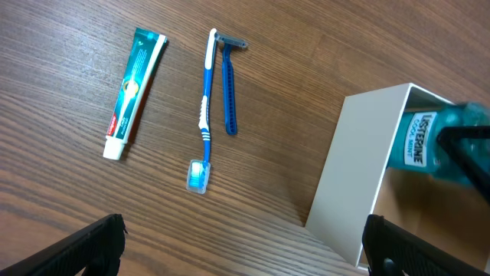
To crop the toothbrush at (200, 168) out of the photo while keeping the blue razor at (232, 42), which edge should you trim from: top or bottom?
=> bottom
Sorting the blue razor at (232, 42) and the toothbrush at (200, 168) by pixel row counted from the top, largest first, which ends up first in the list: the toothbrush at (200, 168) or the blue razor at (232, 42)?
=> the toothbrush
